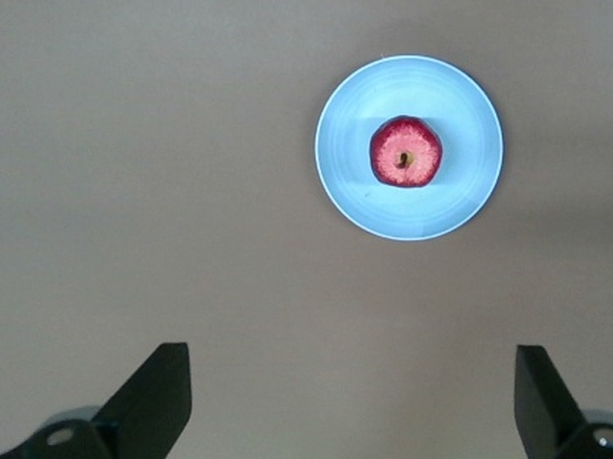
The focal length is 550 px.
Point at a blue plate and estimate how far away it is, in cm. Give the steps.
Location: (425, 88)
Edges: (316, 147), (502, 147)
Size in pixels = 502 - 316 = 186 px
Physical size ≈ 19.9 cm
Distance = focal length · physical size / size in pixels = 550 · 19.9 / 186 = 58.8 cm
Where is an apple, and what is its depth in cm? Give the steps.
Location: (406, 148)
Edges: (370, 151), (441, 151)
Size in pixels = 441 - 370 = 71 px
Physical size ≈ 6.8 cm
Distance = focal length · physical size / size in pixels = 550 · 6.8 / 71 = 52.7 cm
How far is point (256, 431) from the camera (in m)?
0.694
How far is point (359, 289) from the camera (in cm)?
64.9
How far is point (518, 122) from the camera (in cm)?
60.0
